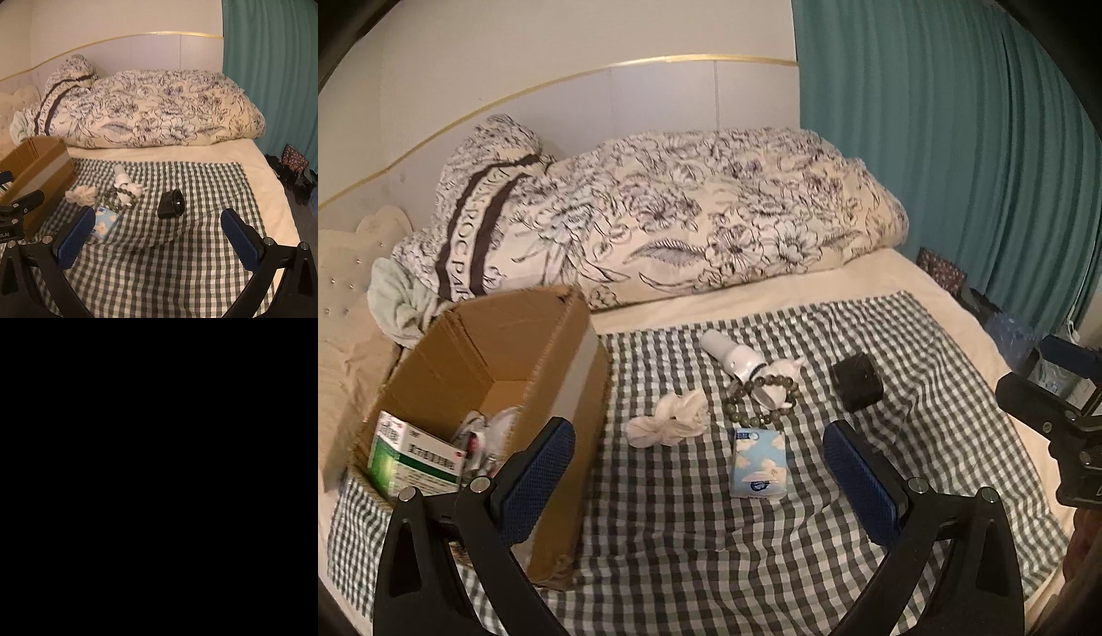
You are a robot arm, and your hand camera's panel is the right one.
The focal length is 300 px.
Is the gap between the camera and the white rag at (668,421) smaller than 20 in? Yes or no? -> yes
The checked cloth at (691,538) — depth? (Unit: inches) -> 9
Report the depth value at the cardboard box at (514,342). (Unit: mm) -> 346
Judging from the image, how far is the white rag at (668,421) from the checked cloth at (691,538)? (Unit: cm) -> 12
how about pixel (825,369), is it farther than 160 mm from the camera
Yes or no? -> yes
